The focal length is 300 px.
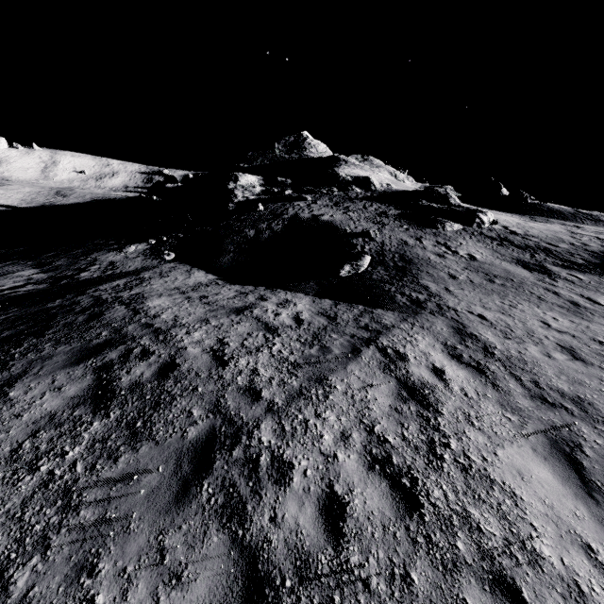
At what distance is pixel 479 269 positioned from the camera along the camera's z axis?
14.6 m

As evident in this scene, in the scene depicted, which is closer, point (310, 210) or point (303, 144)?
point (310, 210)

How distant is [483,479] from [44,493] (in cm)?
598

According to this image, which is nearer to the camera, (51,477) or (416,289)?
(51,477)

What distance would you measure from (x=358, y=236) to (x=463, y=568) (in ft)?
56.0

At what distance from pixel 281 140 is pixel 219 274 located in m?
41.0

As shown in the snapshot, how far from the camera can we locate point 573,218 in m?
39.8

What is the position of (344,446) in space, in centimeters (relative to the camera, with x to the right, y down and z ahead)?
(66, 223, 464)

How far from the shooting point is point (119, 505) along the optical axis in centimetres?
372

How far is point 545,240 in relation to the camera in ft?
68.9

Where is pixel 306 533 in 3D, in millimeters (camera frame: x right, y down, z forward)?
(50, 2738, 3568)

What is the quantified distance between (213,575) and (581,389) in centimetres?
777

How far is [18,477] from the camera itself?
400 cm

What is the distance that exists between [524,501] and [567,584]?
3.05ft

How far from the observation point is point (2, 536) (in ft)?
11.1

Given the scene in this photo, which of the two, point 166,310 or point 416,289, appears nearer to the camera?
point 166,310

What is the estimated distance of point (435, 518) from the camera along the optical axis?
3.85 m

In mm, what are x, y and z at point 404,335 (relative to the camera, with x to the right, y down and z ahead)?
(2758, 902, 8133)

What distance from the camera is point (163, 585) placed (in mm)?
3066

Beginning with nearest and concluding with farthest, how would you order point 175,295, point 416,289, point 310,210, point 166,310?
point 166,310 < point 175,295 < point 416,289 < point 310,210

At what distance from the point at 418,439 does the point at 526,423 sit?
2352 mm

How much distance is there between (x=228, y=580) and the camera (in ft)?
10.3

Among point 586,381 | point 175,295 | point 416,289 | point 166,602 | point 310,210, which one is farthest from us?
point 310,210
